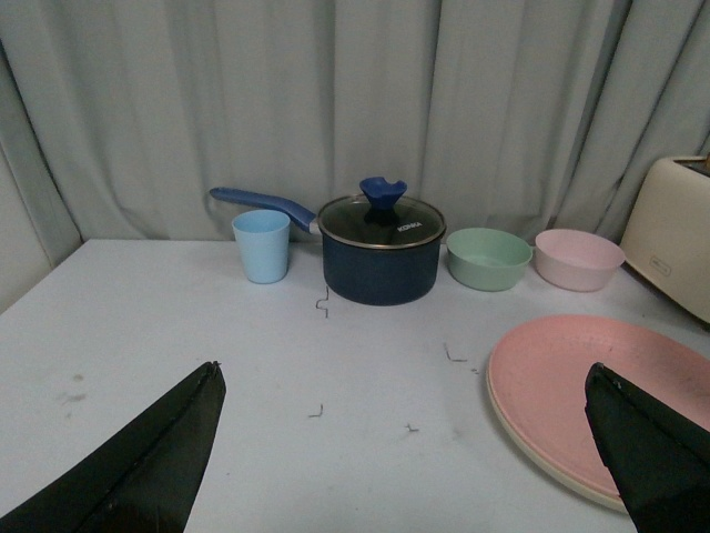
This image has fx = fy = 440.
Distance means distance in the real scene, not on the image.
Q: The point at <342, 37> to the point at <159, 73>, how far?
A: 23.1 cm.
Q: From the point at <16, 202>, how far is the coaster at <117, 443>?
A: Can't see any coaster.
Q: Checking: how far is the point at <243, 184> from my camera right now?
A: 63.5 cm.
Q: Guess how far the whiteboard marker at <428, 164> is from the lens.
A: Can't see any whiteboard marker.
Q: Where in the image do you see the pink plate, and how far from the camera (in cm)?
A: <555, 389>, 43.5 cm
